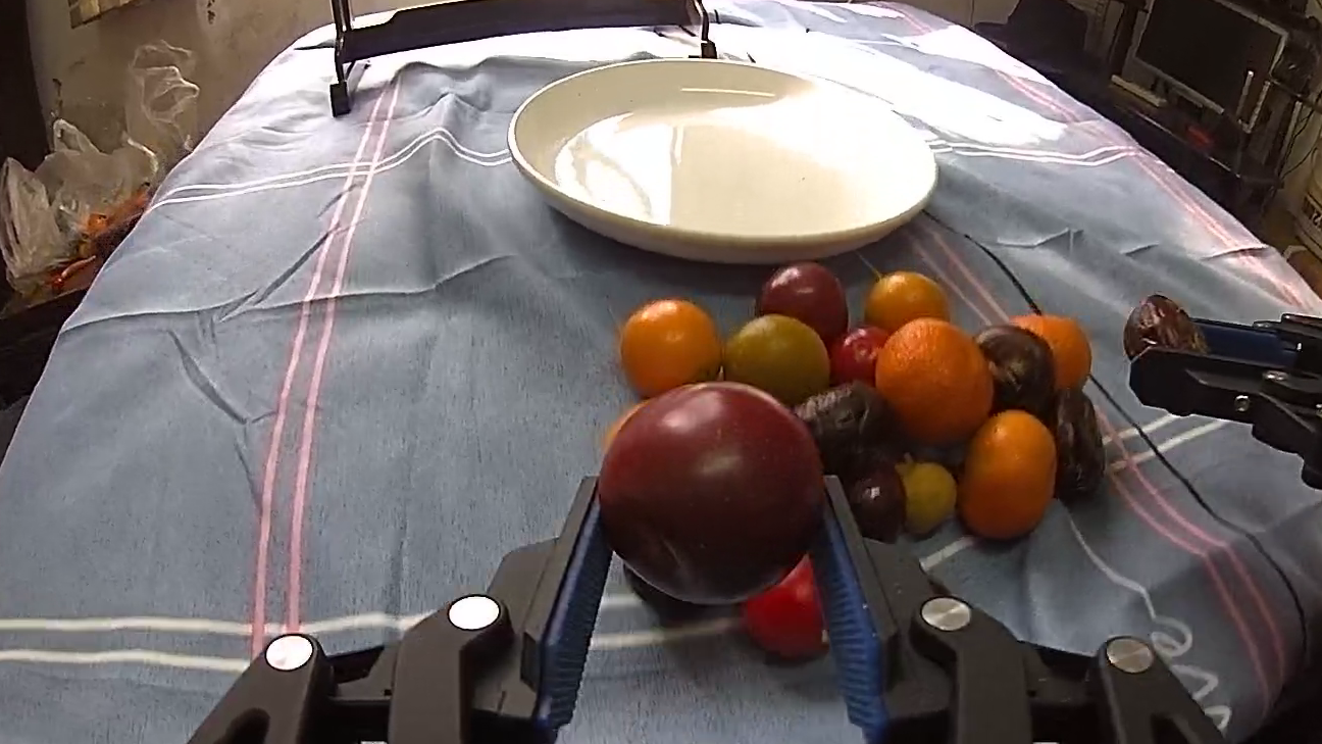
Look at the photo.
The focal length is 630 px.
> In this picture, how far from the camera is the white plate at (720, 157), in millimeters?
approximately 390 mm
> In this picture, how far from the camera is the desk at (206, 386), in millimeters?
approximately 213 mm
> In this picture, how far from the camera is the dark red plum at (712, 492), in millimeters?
approximately 102 mm
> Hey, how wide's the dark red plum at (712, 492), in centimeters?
approximately 4.0 cm
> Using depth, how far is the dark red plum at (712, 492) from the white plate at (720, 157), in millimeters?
approximately 321 mm
